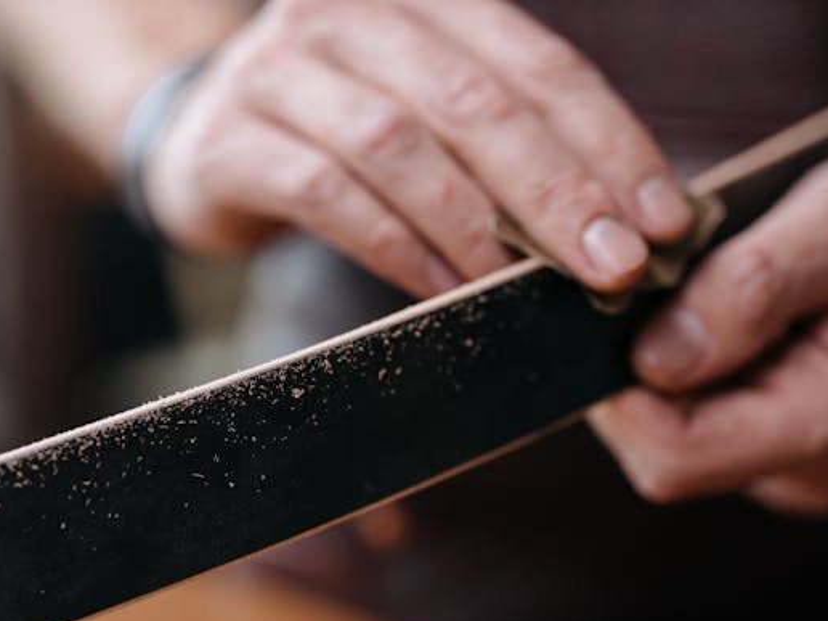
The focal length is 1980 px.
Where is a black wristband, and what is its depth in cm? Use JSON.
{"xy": [148, 137], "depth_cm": 50.5}
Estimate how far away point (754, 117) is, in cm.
52.4
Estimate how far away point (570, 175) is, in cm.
37.9
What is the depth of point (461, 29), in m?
0.411
